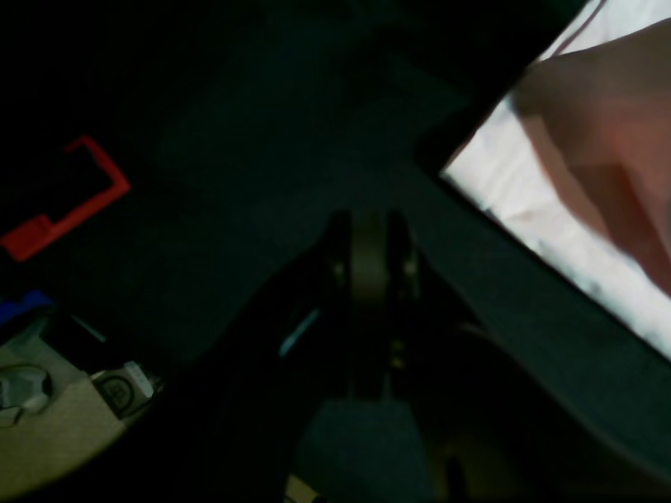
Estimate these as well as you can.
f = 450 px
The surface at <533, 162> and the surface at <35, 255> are 24 cm apart.
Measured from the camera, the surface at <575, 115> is 22 cm away.
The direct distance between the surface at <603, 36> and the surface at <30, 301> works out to 32 cm.
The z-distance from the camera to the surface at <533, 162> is 22 cm.
